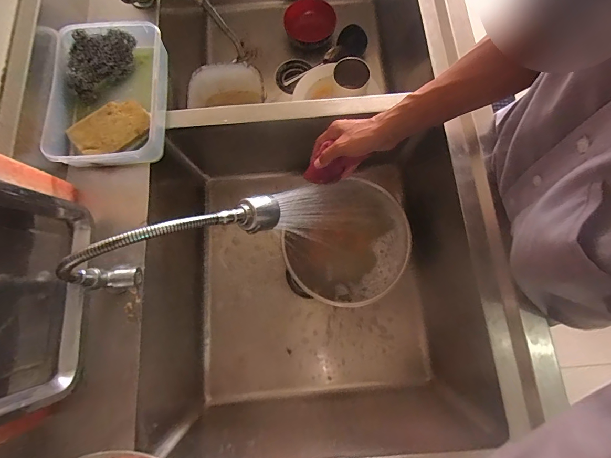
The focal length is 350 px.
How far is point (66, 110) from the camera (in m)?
0.55
